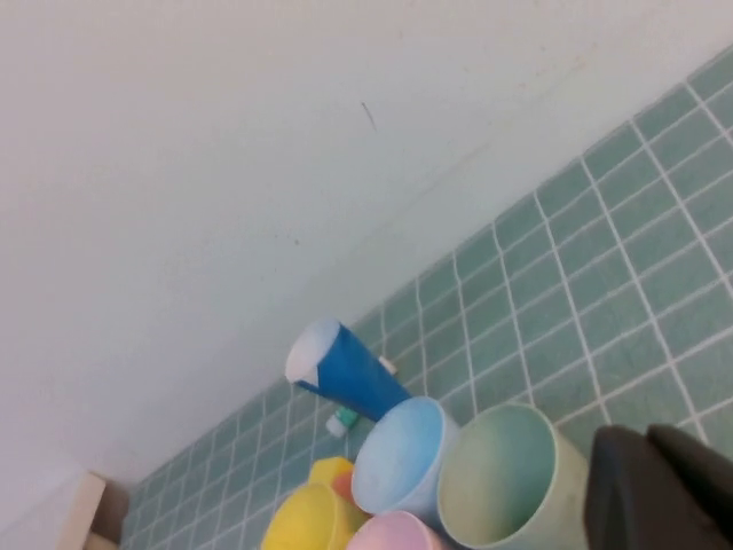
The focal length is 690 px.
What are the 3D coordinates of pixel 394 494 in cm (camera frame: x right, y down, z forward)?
(2.4, 13.9, 46.1)

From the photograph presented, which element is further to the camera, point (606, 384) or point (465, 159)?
point (465, 159)

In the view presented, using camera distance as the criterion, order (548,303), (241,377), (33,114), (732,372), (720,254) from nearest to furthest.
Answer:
1. (732,372)
2. (720,254)
3. (548,303)
4. (33,114)
5. (241,377)

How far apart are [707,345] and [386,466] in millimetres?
220

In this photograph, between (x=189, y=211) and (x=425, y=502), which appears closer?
(x=425, y=502)

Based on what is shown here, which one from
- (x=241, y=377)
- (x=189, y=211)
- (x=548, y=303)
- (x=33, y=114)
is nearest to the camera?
(x=548, y=303)

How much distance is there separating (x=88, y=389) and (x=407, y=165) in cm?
50.8

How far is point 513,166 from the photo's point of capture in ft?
2.132

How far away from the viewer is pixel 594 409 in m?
0.465

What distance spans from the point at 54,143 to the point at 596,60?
1.616 ft

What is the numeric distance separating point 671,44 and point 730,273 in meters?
0.228

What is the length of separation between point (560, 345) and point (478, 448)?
0.146 meters

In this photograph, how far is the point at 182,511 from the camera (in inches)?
32.63

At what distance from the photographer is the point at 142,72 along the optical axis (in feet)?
1.992

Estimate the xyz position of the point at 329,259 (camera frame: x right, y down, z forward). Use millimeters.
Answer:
(-30, -27, 727)

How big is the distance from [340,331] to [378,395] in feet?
0.204

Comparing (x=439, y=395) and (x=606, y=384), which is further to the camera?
(x=439, y=395)

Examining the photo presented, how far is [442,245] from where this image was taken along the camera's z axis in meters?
0.709

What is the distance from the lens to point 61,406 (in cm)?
89.8

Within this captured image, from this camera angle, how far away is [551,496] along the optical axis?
34.1 cm

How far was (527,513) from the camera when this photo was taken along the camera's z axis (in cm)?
42.0

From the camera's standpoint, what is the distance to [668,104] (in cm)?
58.7

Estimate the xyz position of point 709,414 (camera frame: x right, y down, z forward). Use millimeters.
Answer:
(204, 75, 406)
